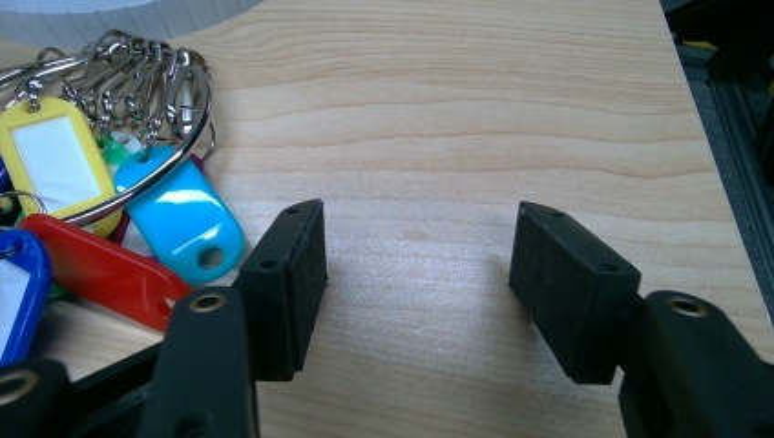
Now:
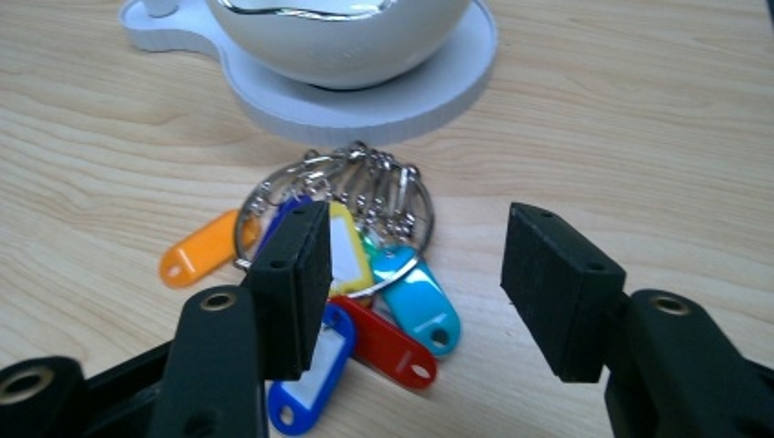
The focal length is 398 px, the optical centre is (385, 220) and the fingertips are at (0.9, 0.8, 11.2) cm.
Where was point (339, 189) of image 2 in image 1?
[88, 92]
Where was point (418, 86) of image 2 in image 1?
out of view
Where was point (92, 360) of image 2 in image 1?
out of view
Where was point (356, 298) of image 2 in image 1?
[82, 220]
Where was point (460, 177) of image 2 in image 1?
[264, 65]
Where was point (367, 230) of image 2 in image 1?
[127, 139]
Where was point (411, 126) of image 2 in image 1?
[196, 10]
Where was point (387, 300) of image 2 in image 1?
[135, 218]
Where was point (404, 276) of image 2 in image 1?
[159, 184]
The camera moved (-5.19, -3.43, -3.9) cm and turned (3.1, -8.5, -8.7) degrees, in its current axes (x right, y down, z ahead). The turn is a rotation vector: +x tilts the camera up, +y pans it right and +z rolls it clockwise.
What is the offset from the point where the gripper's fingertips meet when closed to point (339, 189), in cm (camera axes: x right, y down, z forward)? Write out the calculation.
Same point in image 1: (88, 92)
Lens distortion: small
With the camera's turn undone = (88, 92) rotated by (-3.1, 8.5, 8.7) degrees = (193, 91)
Parallax in x = 193 - 339 = -146 px
Pixels from centre = 193 - 385 = -192 px
Depth = (focal length · move right - pixels from centre · move ahead) / parallax = (398 · (-5.19) - (-192) · (-3.9)) / (-146) = (-2065.62 - 748.8) / (-146) = -2814.42 / (-146) = 19.3 cm
Right of the camera = (x - centre x) · depth / focal length = (339 - 385) · 19.3 / 398 = -2.2 cm
Down from the camera = (y - centre y) · depth / focal length = (189 - 220) · 19.3 / 398 = -1.5 cm
Offset = (right, down, depth) - fingertips = (-2.2, -1.5, 19.3) - (0.9, 0.8, 11.2) = (-3.1, -2.3, 8.1) cm
Is that point where the fingertips would close? no
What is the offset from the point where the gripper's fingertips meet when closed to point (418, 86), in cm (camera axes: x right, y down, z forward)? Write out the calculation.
Same point in image 1: out of view, so can't triangulate
Estimated depth ≈ 21.5 cm
Right of the camera = (x - centre x) · depth / focal length = (418 - 385) · 21.5 / 398 = 1.8 cm
Down from the camera = (y - centre y) · depth / focal length = (86 - 220) · 21.5 / 398 = -7.2 cm
Offset = (right, down, depth) - fingertips = (1.8, -7.2, 21.5) - (0.9, 0.8, 11.2) = (0.9, -8.0, 10.3) cm
Is that point where the fingertips would close? no
